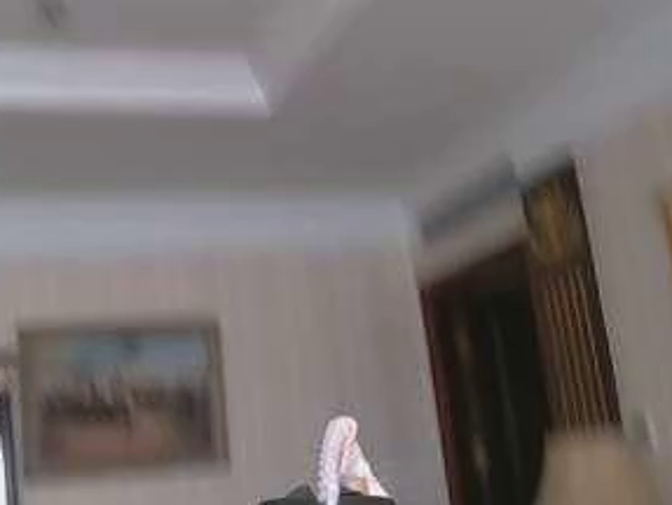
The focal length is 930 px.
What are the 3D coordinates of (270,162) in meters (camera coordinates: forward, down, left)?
(3.625, -0.349, 0.259)

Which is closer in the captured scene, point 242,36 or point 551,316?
point 242,36

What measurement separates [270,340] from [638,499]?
5.688 feet

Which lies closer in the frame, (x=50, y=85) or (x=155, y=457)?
(x=50, y=85)

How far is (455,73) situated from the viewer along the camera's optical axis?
3.053m

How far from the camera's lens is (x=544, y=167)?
335.5cm

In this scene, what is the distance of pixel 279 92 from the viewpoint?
2.945m

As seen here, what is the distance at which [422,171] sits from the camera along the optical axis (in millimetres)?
4017

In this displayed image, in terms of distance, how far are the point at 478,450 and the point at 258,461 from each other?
95.9 centimetres

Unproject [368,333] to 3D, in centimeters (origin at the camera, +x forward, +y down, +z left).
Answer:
(410.6, 36.2, -14.2)

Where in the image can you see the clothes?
(338, 452)

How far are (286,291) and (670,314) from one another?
169.8cm

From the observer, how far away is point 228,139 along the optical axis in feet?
10.830

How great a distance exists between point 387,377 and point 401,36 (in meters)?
1.802

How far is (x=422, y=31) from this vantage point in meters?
2.709

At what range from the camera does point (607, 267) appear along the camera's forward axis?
10.123ft

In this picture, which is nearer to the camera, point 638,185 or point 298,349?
point 638,185

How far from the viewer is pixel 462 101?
329.6 cm
